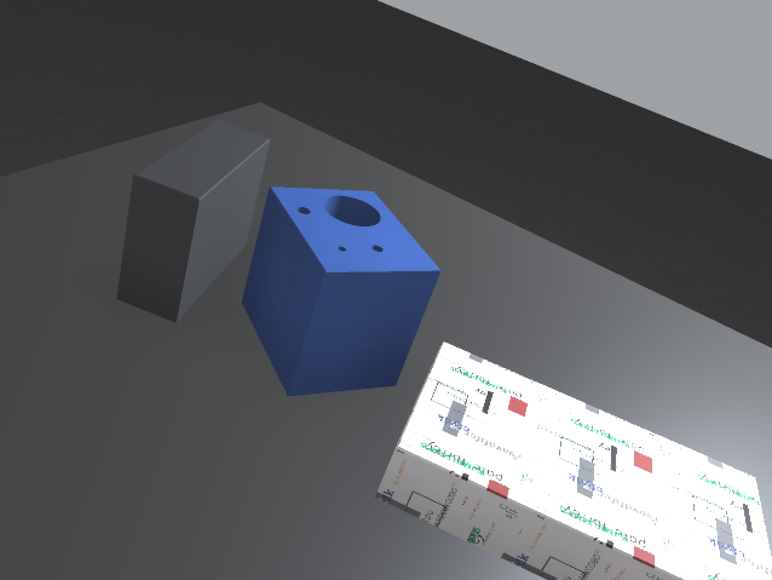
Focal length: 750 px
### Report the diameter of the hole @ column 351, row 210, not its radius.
0.03 metres.

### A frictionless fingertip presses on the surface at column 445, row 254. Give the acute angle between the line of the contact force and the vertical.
0 degrees.

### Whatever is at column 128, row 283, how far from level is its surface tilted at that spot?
90 degrees.

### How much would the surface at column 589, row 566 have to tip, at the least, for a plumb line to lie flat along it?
0 degrees.

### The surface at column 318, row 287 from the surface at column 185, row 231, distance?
0.08 metres.

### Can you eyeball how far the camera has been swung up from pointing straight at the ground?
59 degrees.

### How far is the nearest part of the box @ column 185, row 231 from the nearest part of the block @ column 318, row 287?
0.02 metres.

